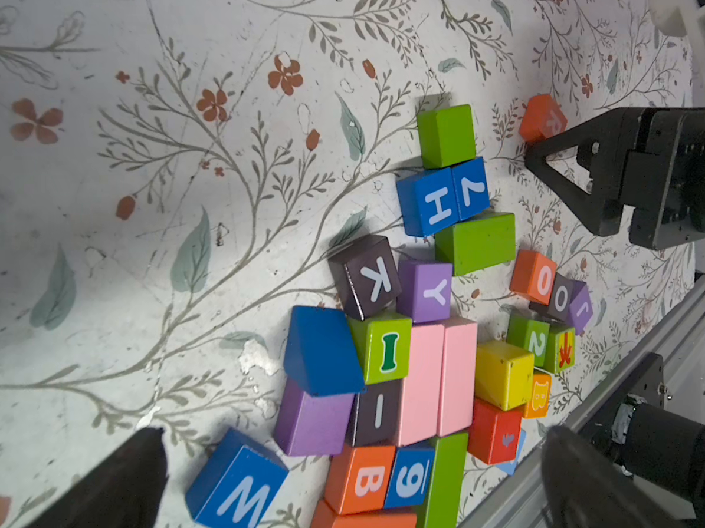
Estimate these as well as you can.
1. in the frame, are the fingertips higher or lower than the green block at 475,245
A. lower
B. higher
A.
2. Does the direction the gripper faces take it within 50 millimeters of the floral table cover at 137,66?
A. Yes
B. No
B.
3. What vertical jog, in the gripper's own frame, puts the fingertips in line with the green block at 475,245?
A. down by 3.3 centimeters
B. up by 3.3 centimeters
A.
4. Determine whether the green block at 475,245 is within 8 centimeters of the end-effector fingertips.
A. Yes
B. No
B.
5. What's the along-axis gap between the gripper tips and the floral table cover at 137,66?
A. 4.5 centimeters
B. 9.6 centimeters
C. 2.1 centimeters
B.
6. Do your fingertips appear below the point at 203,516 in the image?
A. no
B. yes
A.
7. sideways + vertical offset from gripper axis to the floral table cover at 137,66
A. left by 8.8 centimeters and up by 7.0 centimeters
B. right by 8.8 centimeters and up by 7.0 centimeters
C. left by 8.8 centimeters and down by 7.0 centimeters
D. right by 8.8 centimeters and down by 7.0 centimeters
A.
